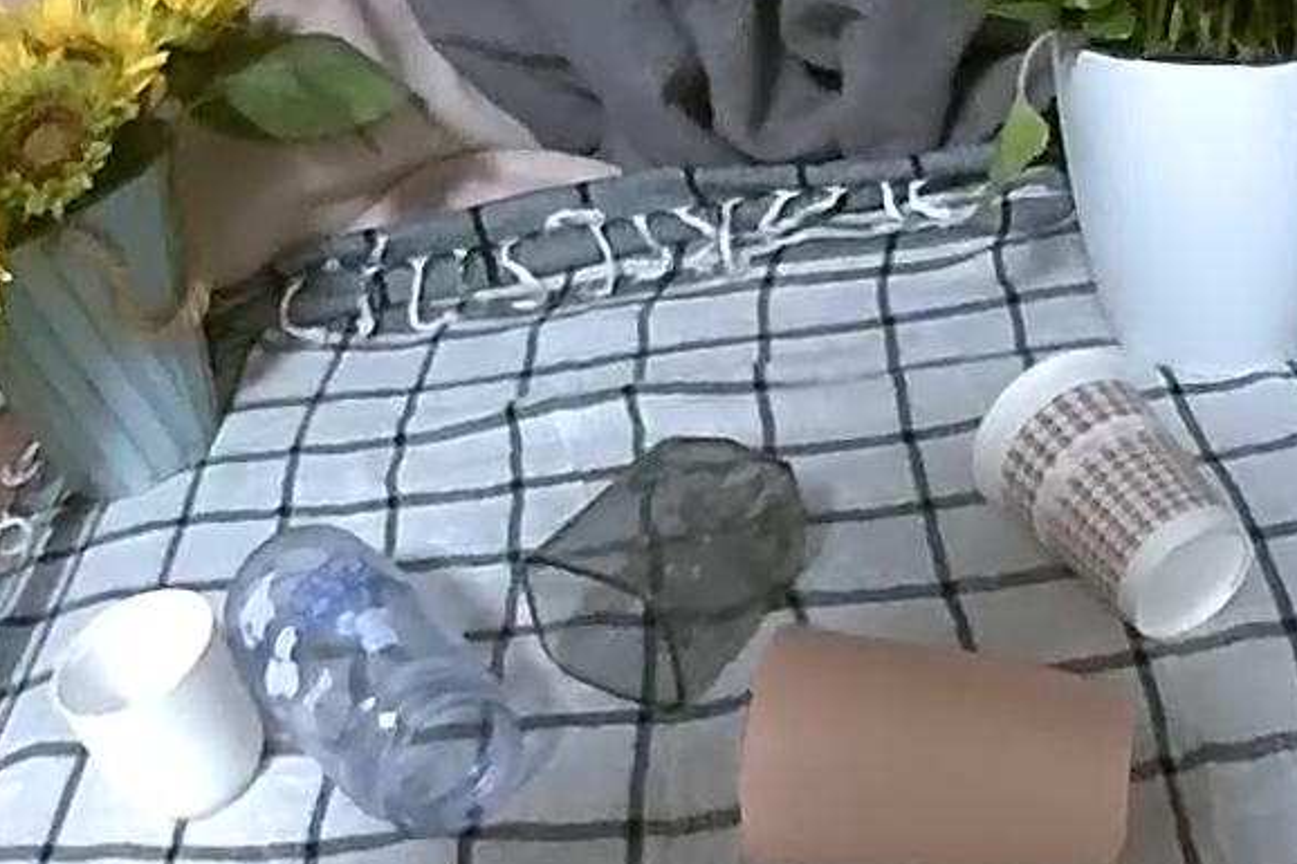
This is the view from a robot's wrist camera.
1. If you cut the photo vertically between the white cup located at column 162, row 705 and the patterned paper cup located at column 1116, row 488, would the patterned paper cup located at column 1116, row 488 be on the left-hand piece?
no
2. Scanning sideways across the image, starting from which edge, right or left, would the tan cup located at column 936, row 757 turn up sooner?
right
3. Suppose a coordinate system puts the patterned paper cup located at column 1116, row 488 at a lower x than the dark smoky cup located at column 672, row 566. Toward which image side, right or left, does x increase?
left
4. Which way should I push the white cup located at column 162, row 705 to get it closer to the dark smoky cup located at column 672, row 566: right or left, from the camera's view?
right
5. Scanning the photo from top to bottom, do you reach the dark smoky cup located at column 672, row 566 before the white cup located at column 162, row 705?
yes
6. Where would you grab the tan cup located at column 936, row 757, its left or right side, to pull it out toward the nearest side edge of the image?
right
